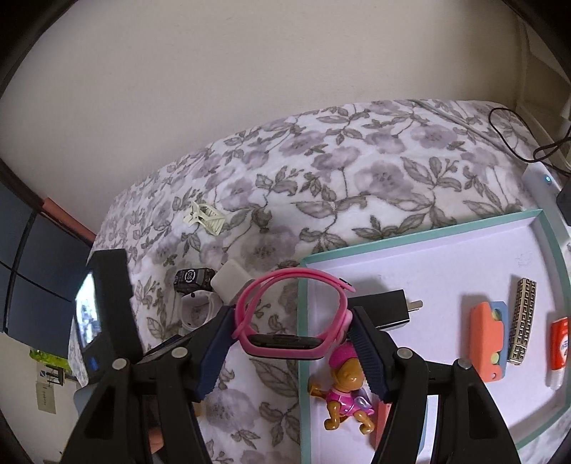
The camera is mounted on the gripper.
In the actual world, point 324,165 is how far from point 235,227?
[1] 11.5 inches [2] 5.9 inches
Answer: 2
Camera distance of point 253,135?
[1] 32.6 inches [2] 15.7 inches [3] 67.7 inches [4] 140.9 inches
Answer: 2
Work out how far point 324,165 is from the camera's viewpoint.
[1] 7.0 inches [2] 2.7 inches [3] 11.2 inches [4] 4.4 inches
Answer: 3
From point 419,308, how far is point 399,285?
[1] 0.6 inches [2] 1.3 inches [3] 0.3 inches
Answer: 2
